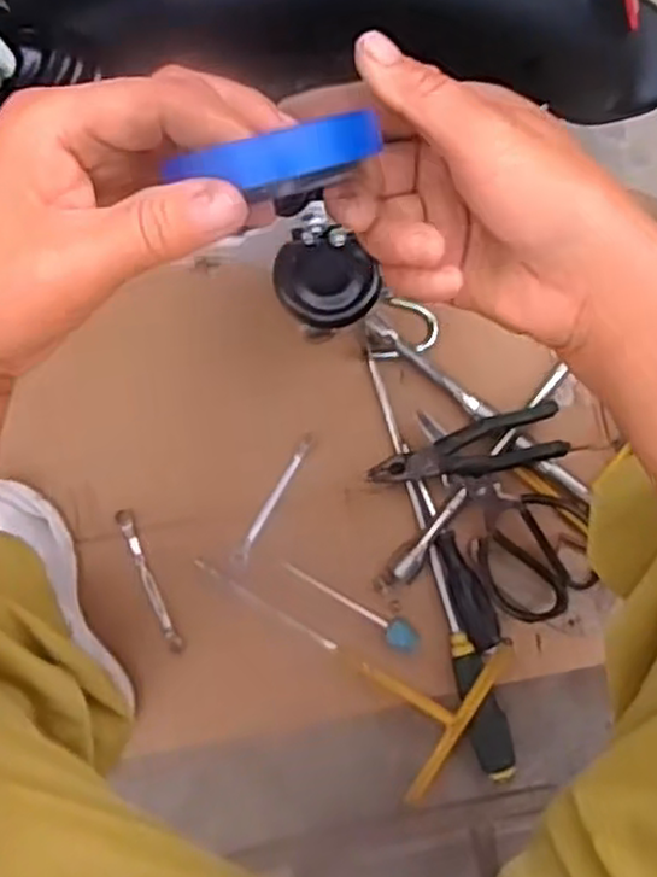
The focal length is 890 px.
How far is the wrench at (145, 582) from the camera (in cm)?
82.6
